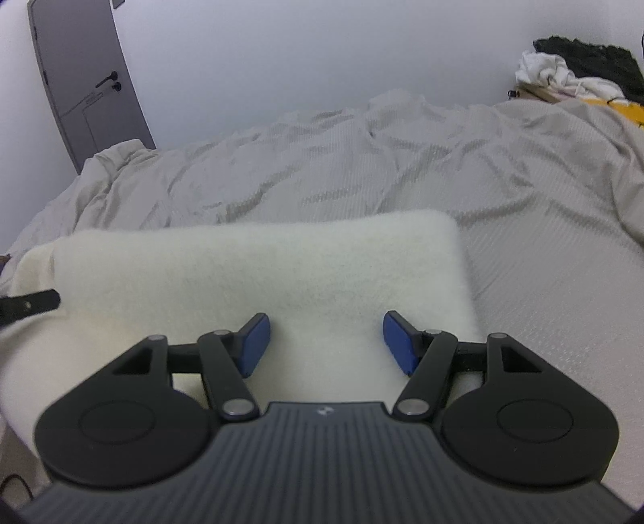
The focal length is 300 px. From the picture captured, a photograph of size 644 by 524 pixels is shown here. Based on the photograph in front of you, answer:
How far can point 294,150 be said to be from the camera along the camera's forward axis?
0.466m

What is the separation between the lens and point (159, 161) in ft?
2.114

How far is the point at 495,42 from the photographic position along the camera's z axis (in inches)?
27.29

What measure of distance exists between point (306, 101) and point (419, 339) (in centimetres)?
110.5

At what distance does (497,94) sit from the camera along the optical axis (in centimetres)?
81.4

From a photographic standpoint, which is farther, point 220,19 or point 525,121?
point 220,19

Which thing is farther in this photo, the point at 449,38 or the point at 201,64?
the point at 201,64

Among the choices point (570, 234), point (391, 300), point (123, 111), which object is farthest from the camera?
point (123, 111)

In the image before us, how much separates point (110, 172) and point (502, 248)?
860 mm

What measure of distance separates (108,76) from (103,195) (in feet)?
3.676

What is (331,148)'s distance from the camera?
43.7 cm

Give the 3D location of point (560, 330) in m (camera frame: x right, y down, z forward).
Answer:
(0.173, 0.059, 0.163)

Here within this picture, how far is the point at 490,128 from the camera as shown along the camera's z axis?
40.2 cm

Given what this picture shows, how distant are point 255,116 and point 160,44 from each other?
600mm

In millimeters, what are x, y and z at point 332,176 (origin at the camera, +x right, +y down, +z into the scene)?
(9, -93, 371)

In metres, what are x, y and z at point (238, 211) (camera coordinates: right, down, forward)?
(-0.105, -0.048, 0.352)

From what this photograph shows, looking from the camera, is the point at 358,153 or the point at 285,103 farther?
the point at 285,103

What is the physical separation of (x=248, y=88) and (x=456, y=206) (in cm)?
105.8

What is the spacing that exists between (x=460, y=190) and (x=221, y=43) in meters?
1.120

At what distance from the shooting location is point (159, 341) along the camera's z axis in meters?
0.082

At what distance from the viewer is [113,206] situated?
500 millimetres

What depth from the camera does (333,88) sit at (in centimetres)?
97.2

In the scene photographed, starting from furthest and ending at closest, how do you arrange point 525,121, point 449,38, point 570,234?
point 449,38
point 525,121
point 570,234
